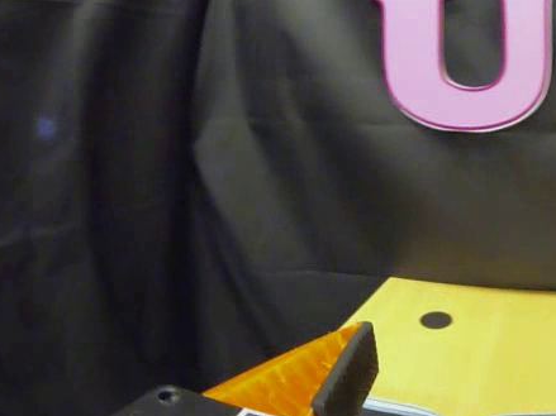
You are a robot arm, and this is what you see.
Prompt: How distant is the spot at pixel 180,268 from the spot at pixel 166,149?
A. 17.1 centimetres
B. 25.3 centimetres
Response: B

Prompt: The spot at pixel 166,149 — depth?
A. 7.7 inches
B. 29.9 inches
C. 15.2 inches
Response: B

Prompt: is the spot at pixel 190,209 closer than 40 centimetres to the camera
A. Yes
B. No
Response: B

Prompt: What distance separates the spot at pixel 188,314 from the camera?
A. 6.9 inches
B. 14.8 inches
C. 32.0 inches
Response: C

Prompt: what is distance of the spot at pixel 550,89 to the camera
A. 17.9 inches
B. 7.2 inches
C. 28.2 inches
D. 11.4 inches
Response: A

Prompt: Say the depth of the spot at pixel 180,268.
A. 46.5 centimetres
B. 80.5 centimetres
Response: B

